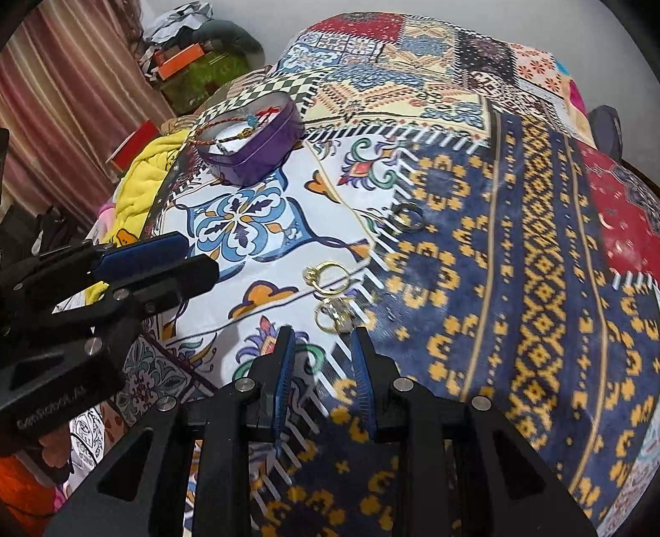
Question: Is it the surface at [432, 288] or the purple heart-shaped tin at [261, 158] that's farther from the camera?
Answer: The purple heart-shaped tin at [261, 158]

Question: How big is the depth gap between the surface at [284, 146] and the surface at [383, 340] (millimetres)?
Answer: Approximately 75 mm

Question: In this picture, how far from the camera is the surface at [398, 311] (millimetres)?
Answer: Approximately 128 mm

Question: How far does the surface at [474, 254] lie from the point of view of this shot (millimetres)?
Answer: Approximately 136 mm

Question: Is the surface at [284, 131] less than 90 mm from the camera?
Answer: No

Question: Tell me how far it is between the surface at [284, 470] and the purple heart-shaped tin at [261, 158]. I need it in millimetres.
Answer: Approximately 204 mm

Question: Tell me the distance from the viewpoint to the surface at [284, 470]. I need it in millimetres.
Answer: Approximately 95 mm

